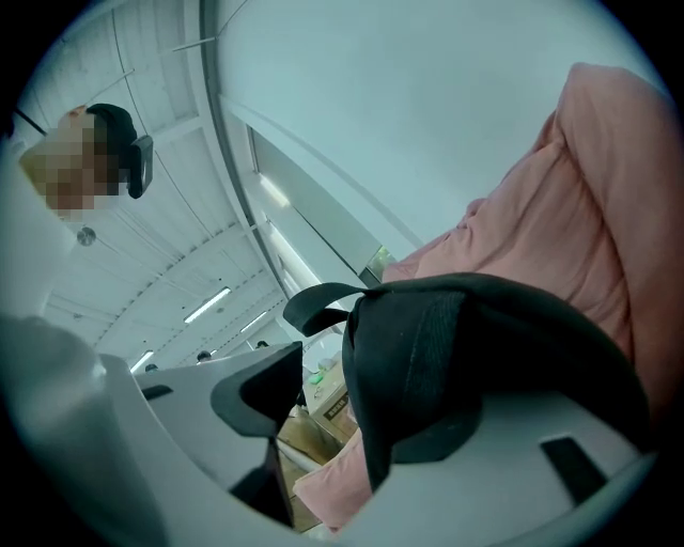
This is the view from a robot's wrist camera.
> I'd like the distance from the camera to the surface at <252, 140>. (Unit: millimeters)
1262 millimeters
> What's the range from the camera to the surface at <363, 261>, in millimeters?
1153 millimeters
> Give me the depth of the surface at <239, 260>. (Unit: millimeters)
3264 millimeters
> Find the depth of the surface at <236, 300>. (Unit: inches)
152.4 inches
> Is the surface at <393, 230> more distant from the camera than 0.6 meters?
no
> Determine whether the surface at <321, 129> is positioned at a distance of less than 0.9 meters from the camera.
yes
